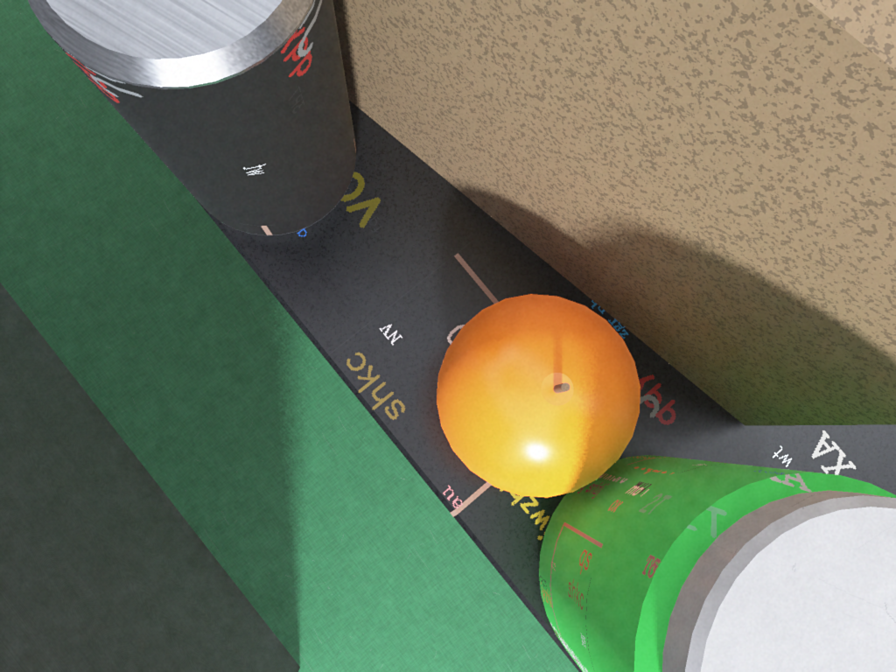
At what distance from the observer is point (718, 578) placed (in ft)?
0.432

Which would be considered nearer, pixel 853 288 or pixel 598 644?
pixel 853 288

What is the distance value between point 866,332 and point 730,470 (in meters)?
0.046

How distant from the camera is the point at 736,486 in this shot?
15.5 centimetres

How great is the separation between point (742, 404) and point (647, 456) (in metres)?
0.040

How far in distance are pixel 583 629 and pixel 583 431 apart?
0.054 meters

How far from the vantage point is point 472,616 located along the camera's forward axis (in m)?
1.010

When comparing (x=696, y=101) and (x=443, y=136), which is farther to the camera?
(x=443, y=136)

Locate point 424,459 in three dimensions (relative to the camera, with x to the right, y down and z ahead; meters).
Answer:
(-0.009, 0.047, 0.255)

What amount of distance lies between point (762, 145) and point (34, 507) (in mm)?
749

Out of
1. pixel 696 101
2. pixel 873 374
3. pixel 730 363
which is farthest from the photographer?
pixel 730 363

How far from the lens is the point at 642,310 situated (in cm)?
24.1

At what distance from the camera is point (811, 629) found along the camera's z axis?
0.426 ft

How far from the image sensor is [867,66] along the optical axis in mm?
103

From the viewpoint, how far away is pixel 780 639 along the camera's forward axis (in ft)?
0.424

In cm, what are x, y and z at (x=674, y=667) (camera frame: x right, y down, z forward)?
(4.5, 6.5, 13.4)

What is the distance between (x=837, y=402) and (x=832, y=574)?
8.1 cm

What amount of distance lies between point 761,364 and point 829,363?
0.095 ft

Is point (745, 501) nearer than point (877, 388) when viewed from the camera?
Yes

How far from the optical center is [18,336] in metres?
0.944

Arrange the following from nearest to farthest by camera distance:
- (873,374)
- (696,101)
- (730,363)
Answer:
(696,101)
(873,374)
(730,363)

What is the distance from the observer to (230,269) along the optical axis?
1.055 metres

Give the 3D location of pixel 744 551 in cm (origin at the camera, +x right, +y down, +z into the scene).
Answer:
(5.8, 4.2, 13.2)
